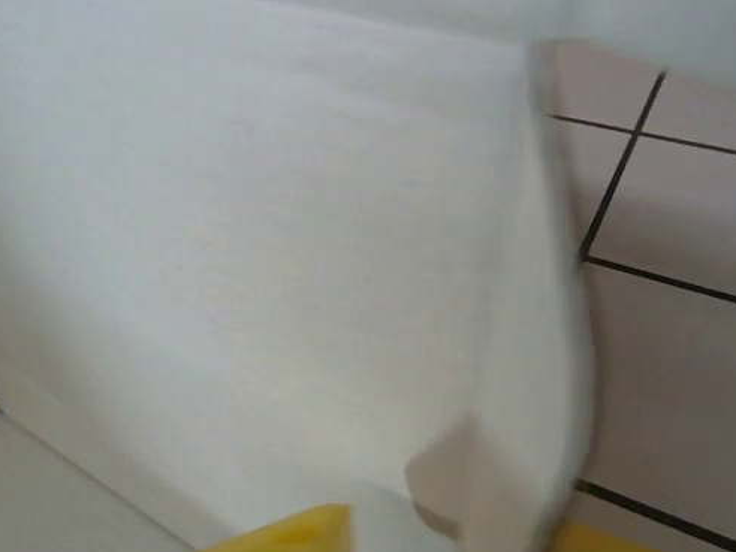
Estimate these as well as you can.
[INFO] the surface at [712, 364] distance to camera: 0.205 metres
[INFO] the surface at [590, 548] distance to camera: 0.069 metres
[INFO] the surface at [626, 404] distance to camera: 0.198 metres
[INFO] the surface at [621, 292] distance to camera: 0.233 metres
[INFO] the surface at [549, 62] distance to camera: 0.366 metres
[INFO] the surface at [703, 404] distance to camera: 0.195 metres
